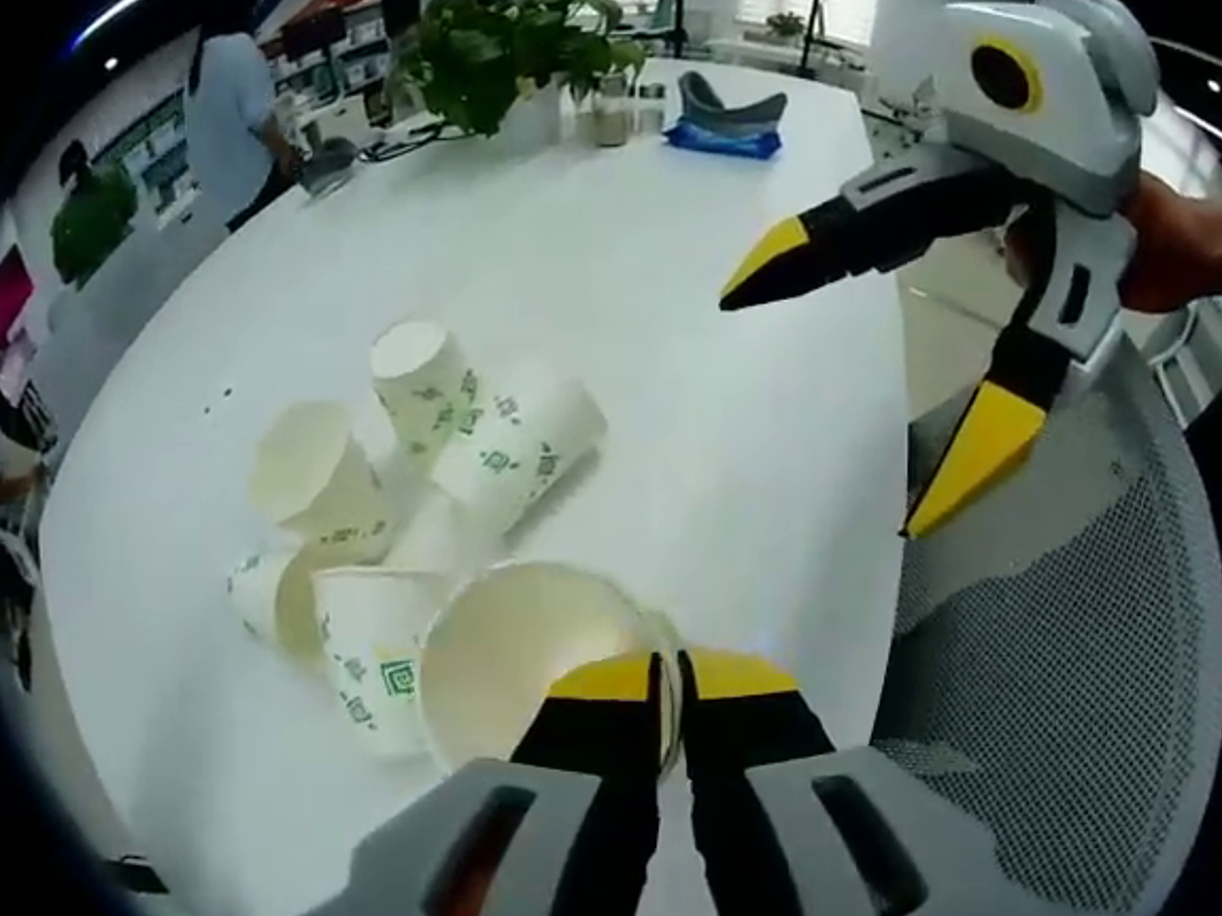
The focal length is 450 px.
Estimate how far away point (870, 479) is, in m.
0.279
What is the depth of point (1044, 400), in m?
0.087
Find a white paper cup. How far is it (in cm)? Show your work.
Pixel: (540, 423)
Opposite edges: (481, 407), (554, 481)
Size in pixels = sqrt((554 - 481)^2 + (481 - 407)^2) = 104 px
Real size: about 5.6 cm
Depth = focal length * real size / size in pixels = 450 * 5.6 / 104 = 24.2 cm
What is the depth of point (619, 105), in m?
0.572
